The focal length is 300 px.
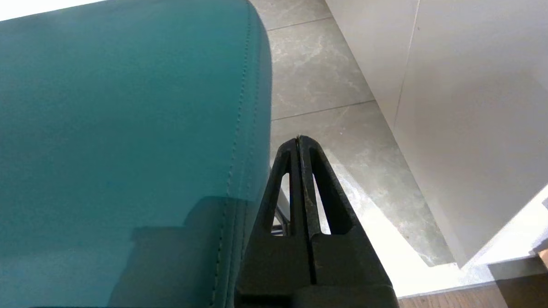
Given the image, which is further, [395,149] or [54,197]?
[395,149]

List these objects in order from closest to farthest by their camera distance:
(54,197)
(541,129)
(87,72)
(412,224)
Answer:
(54,197) → (87,72) → (541,129) → (412,224)

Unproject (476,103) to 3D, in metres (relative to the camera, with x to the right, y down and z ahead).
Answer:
(0.351, -0.088, 0.508)

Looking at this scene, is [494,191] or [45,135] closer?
[45,135]

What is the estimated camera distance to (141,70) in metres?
0.208

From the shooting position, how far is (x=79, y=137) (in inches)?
7.05

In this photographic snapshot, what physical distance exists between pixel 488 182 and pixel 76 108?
23.12 inches

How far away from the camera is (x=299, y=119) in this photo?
98.5 centimetres

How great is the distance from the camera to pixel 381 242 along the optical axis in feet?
2.247

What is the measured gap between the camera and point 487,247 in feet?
1.749

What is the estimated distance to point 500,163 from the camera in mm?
463

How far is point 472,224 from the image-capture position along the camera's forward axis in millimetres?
556

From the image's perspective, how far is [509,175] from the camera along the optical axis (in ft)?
1.446

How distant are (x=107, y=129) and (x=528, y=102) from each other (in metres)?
0.489

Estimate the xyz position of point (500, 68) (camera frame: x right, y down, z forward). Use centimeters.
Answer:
(33.7, -12.8, 43.6)

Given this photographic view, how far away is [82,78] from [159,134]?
9.6cm

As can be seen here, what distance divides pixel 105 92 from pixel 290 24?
127.6 cm

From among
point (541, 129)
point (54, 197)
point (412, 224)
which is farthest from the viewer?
point (412, 224)

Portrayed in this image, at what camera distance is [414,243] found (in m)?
0.670

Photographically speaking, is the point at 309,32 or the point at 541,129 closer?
the point at 541,129

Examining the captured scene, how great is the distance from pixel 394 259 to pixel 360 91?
1.892 ft

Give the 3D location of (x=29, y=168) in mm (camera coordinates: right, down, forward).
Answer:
(-144, 9, 172)

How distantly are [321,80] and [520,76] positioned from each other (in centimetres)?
72.8
